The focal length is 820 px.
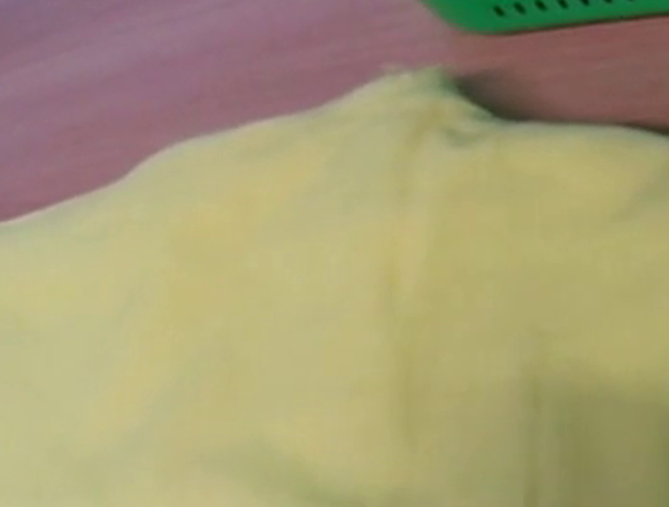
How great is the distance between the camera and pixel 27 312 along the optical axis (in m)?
0.314

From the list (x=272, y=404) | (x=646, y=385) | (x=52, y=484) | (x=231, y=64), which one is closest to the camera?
(x=646, y=385)

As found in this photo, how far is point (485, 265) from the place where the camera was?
0.218m

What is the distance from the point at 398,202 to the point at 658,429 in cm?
10.3

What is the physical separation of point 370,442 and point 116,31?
1.006 feet

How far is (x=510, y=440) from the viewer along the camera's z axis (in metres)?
0.194

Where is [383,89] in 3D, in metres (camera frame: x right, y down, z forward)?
(0.016, -0.056, 0.272)

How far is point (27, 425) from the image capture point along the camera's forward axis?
286mm

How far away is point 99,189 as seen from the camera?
1.158ft

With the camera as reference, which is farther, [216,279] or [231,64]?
[231,64]

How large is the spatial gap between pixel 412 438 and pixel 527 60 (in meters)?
0.130

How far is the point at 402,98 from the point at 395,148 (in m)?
0.023

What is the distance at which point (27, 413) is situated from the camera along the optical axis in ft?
0.950

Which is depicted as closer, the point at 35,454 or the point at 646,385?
the point at 646,385

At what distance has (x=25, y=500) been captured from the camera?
0.269m

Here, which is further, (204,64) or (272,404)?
(204,64)

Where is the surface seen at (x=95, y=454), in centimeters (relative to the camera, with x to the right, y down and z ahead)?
(-8.3, 6.8, 26.5)

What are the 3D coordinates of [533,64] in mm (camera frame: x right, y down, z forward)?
(65, -62, 255)

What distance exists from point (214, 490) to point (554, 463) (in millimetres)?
102

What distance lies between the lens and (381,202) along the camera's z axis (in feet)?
0.800

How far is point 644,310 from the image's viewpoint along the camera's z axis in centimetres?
18.8

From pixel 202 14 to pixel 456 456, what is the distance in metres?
0.269

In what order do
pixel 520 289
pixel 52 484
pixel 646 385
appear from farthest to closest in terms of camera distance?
pixel 52 484 → pixel 520 289 → pixel 646 385
